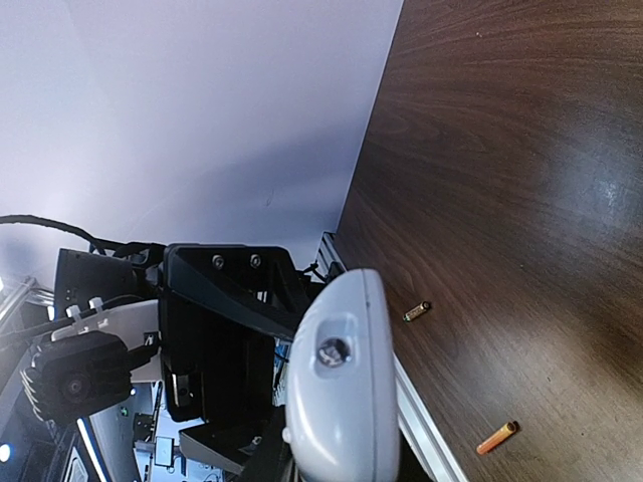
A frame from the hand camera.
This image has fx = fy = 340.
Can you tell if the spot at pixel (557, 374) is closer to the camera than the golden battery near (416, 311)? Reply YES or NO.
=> YES
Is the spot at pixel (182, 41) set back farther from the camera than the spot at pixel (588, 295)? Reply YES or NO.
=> YES
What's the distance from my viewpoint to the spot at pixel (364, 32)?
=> 0.601 meters
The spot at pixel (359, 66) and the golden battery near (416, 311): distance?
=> 0.500 meters
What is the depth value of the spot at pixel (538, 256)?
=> 0.238 meters
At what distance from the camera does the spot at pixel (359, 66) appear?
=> 0.629 meters
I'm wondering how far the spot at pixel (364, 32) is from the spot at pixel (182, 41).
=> 0.360 meters
